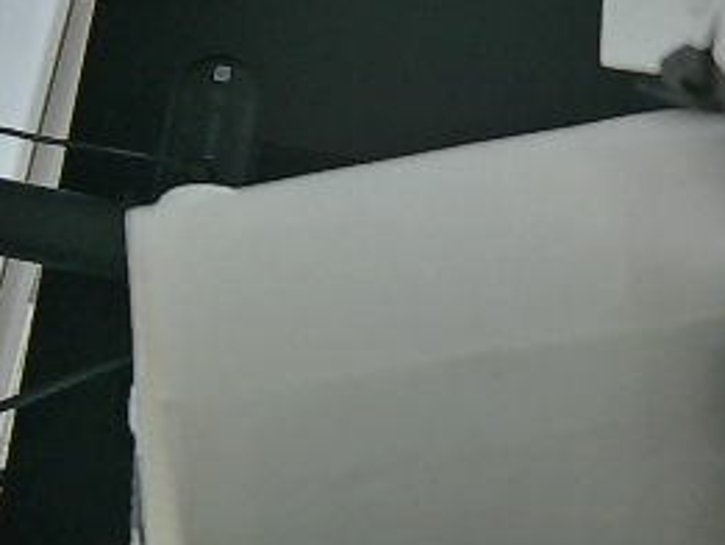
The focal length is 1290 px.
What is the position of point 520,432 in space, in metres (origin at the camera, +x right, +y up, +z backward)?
(0.013, -0.013, -0.104)

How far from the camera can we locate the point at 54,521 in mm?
639

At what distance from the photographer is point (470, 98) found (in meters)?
0.607

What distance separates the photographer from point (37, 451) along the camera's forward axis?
0.641m

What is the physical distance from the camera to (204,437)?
10.6 cm

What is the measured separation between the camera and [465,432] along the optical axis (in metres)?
0.104

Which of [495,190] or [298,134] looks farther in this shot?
[298,134]

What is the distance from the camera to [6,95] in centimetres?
82.6

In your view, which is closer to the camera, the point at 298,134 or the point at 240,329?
the point at 240,329

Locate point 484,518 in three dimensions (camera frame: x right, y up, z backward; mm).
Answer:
(10, -20, -104)

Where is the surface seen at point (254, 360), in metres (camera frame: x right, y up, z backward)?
(-0.009, -0.007, -0.108)

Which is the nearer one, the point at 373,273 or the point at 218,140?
the point at 373,273

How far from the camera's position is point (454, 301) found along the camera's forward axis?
0.108 meters

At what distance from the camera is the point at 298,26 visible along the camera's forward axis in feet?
2.044

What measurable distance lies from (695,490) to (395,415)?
0.026 meters

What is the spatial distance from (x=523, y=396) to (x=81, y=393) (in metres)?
0.555

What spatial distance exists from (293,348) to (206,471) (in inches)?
0.48

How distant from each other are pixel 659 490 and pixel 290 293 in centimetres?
3.5

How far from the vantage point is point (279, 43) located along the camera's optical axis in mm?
624

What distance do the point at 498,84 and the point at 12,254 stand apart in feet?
0.761
